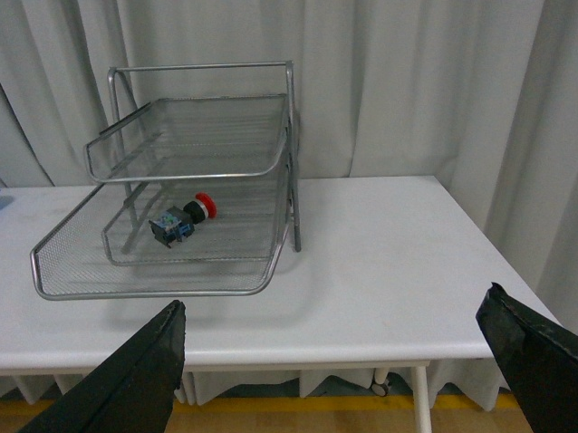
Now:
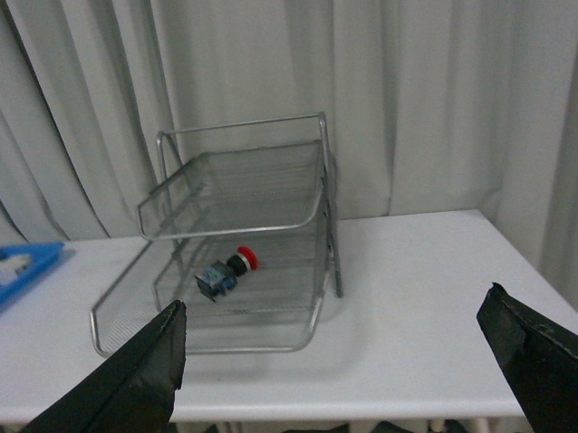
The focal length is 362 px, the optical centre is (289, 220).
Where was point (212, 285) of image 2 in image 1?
[167, 230]
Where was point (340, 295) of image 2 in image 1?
[298, 249]
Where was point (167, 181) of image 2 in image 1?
[119, 123]
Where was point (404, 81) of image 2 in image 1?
[374, 38]
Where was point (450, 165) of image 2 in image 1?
[412, 129]
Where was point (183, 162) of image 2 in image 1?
[138, 105]
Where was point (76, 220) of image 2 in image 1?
[15, 165]
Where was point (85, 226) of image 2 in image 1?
[26, 171]
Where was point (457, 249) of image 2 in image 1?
[412, 211]
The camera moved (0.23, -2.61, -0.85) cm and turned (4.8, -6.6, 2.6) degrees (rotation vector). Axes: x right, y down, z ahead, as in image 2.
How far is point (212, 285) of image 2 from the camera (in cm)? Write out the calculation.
Match in image 1: (167, 230)
Lens distortion: small
Without the rotation = (167, 230) rotated by (-4.8, 6.6, -2.6) degrees = (213, 264)
Disparity in y = 264 − 285 = -21 px
Pixels from centre = 264 − 220 = 44 px
Depth = (focal length × move down − pixels from centre × move ahead) ÷ disparity = (362 × (-2.61) − 44 × (-0.85)) ÷ (-21) = (-944.82 − (-37.4)) ÷ (-21) = -907.42 ÷ (-21) = 43.2 cm
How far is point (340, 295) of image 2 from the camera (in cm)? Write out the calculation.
Match in image 1: (298, 249)
Lens distortion: small
Without the rotation = (298, 249) rotated by (-4.8, 6.6, -2.6) degrees = (342, 279)
Disparity in y = 279 − 295 = -16 px
Pixels from centre = 279 − 220 = 59 px
Depth = (focal length × move down − pixels from centre × move ahead) ÷ disparity = (362 × (-2.61) − 59 × (-0.85)) ÷ (-16) = (-944.82 − (-50.15)) ÷ (-16) = -894.67 ÷ (-16) = 55.9 cm
